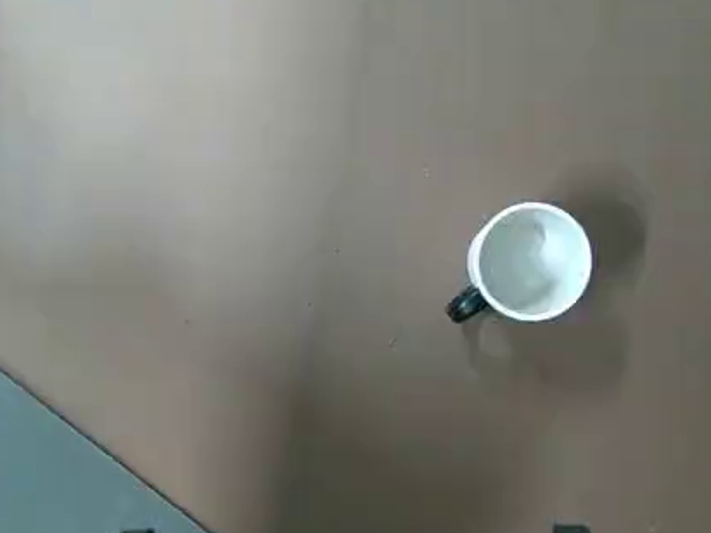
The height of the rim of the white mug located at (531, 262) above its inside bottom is 0.075 m.
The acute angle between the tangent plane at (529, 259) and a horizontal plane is 3°.
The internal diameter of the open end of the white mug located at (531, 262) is 0.089 m.
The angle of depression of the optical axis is 87°.
